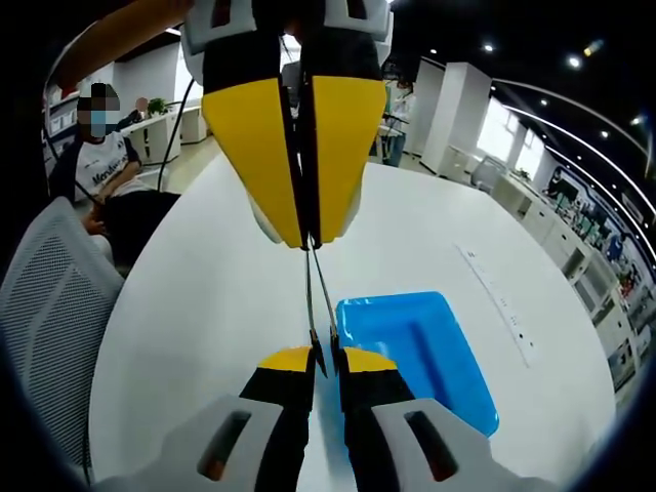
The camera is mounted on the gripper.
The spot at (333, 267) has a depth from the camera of 29.5cm.
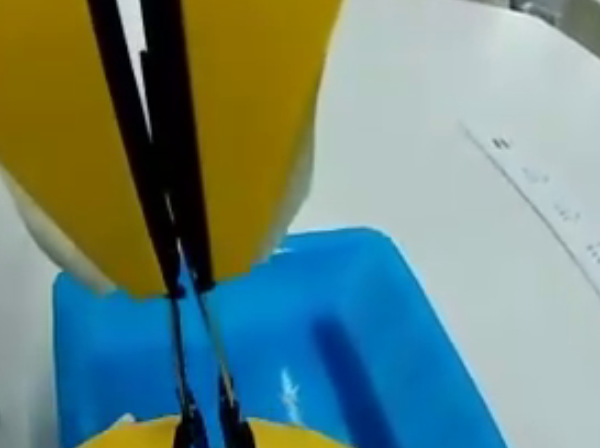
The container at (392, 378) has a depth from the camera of 16.7cm.
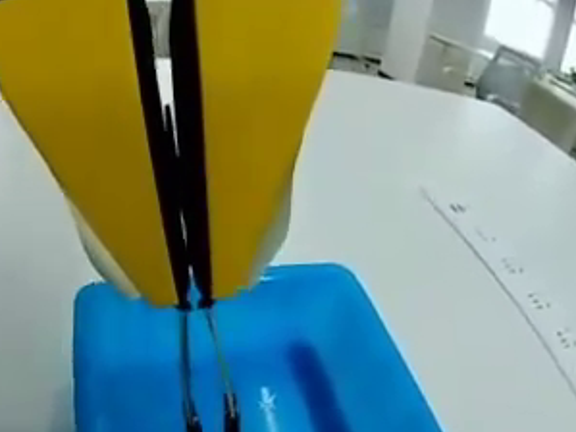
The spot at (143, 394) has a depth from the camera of 16.3cm.
